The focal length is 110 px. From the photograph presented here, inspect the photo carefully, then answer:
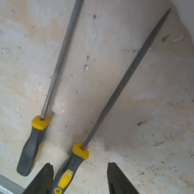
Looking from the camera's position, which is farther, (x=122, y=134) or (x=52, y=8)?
(x=122, y=134)

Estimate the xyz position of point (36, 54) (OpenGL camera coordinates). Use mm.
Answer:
(-48, 31, -80)

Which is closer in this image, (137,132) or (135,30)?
(135,30)

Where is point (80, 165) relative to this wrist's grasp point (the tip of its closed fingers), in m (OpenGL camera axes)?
(-0.004, -0.014, -0.018)

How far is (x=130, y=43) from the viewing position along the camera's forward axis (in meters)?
0.081

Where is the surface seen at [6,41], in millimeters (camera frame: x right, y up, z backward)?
(-71, 40, -76)

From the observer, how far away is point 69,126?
0.098 metres

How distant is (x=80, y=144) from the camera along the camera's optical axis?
0.102 m

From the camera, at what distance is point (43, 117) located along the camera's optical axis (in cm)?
8.9

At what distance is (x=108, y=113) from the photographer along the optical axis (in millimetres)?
95

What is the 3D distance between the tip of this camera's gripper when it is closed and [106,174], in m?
0.039

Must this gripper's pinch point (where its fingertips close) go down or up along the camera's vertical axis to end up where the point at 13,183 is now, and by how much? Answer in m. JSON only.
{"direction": "down", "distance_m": 0.046}

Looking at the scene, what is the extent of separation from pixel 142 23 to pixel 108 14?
0.023 m

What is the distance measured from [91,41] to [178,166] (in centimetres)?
13.0

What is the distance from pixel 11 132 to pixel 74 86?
79mm

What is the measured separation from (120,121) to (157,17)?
0.073 metres

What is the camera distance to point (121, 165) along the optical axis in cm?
11.1

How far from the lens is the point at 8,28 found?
0.242 feet

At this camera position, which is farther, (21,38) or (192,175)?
(192,175)

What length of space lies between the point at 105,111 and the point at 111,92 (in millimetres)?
16

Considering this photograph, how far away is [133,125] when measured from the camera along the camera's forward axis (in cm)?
9.9

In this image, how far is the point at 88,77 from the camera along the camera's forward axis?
3.40 inches

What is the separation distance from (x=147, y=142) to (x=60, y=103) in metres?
0.085

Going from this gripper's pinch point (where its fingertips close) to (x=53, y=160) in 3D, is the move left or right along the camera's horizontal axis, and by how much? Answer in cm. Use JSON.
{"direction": "left", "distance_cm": 3.2}

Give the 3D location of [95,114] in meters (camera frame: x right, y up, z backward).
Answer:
(-0.002, -0.014, -0.095)
